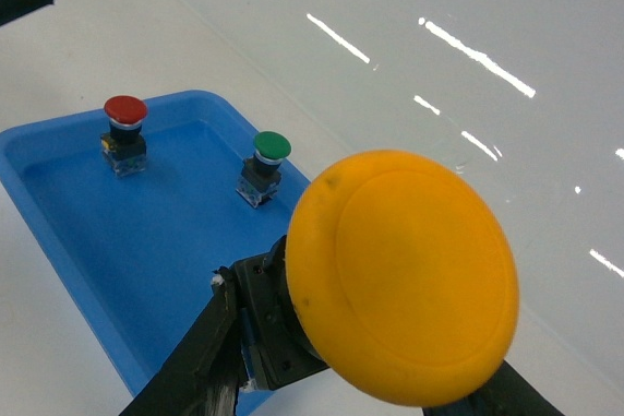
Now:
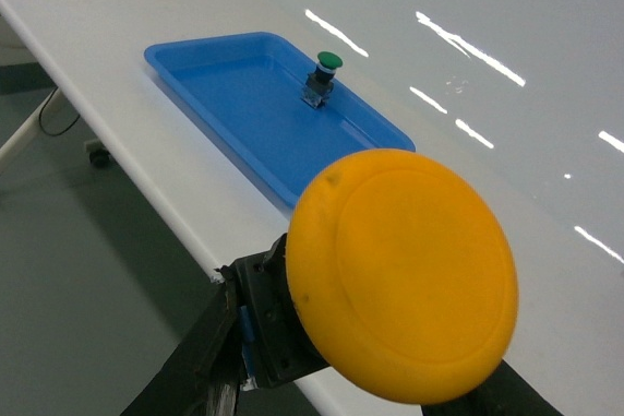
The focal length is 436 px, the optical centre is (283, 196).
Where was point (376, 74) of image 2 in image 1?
[352, 138]
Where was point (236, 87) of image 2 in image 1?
[139, 182]
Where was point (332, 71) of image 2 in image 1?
[276, 161]
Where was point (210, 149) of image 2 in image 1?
[66, 308]
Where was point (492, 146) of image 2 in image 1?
hidden
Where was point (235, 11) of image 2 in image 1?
[170, 53]
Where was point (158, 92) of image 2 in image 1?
[10, 202]
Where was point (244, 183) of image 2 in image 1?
[109, 377]
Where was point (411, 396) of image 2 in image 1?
on the gripper
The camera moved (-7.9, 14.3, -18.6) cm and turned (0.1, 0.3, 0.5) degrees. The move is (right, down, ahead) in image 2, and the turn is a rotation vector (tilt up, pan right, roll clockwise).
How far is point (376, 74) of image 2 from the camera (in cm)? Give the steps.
In image 1: (352, 138)
Lens distortion: small
Without the rotation = (352, 138) rotated by (-0.1, -0.3, -0.5) degrees = (349, 138)
Parallax in y = 138 - 74 = 64 px
Pixels from centre = 138 - 196 = -58 px
Depth = (focal length × move down - pixels from centre × move ahead) / parallax = (436 × 14.3 - (-58) × (-18.6)) / 64 = (6234.8 - 1078.8) / 64 = 5156 / 64 = 80.6 cm
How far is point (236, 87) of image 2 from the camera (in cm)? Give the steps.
In image 1: (139, 182)
Lens distortion: small
Without the rotation = (139, 182) rotated by (-0.1, -0.3, -0.5) degrees = (136, 184)
Parallax in x = 136 - 236 = -100 px
Pixels from centre = 136 - 283 = -147 px
Depth = (focal length × move right - pixels from centre × move ahead) / parallax = (436 × (-7.9) - (-147) × (-18.6)) / (-100) = (-3444.4 - 2734.2) / (-100) = -6178.6 / (-100) = 61.8 cm
